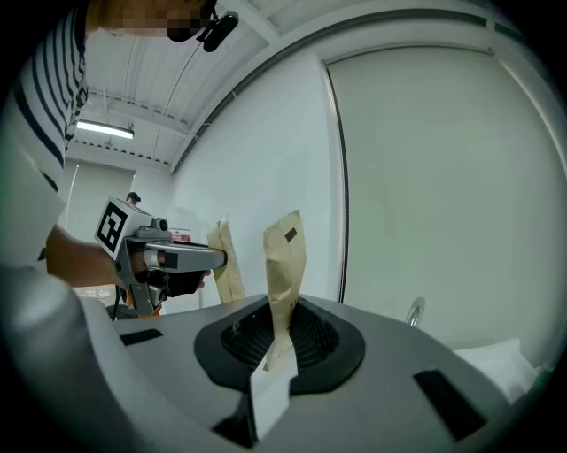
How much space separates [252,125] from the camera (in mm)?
747

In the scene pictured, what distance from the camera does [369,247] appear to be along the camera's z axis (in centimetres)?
44.3

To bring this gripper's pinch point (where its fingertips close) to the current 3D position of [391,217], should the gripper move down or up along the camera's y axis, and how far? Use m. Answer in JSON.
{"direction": "up", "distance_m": 0.088}

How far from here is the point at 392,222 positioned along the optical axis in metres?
0.403

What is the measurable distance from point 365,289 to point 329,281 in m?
0.173

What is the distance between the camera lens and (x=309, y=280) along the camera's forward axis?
0.415 m

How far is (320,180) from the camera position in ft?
1.405

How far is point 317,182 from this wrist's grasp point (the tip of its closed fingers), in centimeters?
40.3

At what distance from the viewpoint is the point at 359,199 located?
19.16 inches

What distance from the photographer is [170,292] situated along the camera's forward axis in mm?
157

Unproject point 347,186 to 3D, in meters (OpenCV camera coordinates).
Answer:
(0.264, -0.171, 0.519)

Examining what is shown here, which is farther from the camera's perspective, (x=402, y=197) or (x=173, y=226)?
(x=173, y=226)

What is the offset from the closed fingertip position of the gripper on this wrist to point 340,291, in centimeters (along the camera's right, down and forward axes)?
(22.8, 20.3, 37.1)

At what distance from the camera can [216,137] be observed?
1149mm

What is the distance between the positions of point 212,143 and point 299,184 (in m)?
1.323

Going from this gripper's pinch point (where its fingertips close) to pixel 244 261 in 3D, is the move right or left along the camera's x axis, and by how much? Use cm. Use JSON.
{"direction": "left", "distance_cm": 19.1}

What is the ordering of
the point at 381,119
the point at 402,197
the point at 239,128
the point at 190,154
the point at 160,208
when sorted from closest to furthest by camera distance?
the point at 402,197
the point at 381,119
the point at 239,128
the point at 190,154
the point at 160,208

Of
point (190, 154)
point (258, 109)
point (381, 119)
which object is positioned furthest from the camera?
point (190, 154)

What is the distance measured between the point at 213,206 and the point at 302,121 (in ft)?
2.578

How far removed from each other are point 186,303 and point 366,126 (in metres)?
1.601

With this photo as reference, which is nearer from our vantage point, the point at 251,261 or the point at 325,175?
the point at 325,175

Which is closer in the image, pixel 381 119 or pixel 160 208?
pixel 381 119

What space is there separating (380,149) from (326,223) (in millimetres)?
414

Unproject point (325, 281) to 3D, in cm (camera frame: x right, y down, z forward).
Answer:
(12.4, 16.8, 38.3)

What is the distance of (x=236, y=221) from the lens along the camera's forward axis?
0.700 metres

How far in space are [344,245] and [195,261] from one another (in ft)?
1.627

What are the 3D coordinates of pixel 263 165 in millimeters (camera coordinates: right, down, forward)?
(-104, -300, 617)
